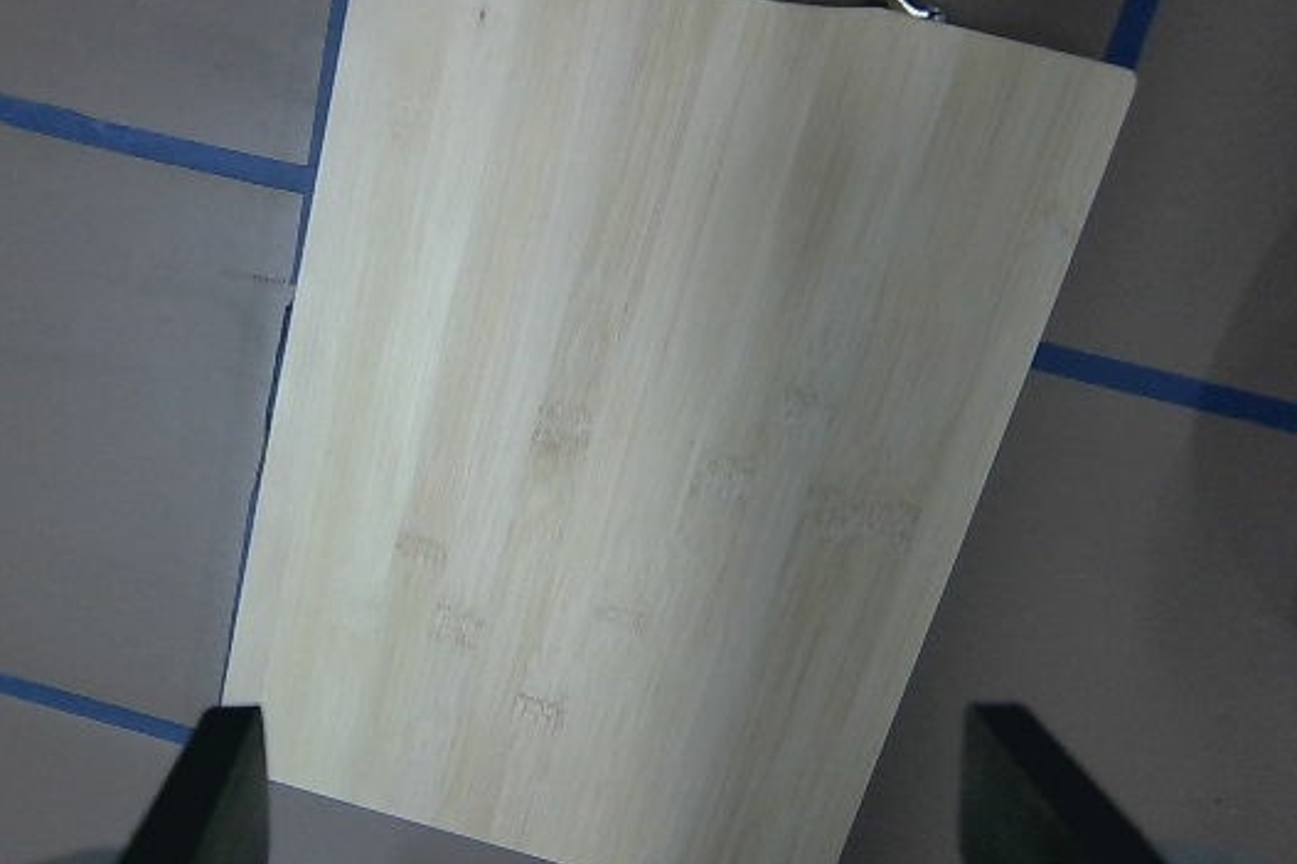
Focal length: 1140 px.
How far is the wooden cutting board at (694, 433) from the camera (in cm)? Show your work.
Actual span ≈ 24.1 cm
Edge pixels: (290, 335), (976, 502)
Span in the image = √((976 − 290)² + (502 − 335)²) = 706 px
Distance from the camera = focal length × actual span ÷ span in the image = 1140 × 24.1 ÷ 706 = 38.9 cm
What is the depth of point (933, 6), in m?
0.355
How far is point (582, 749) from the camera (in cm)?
42.6
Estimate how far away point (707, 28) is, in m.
0.355
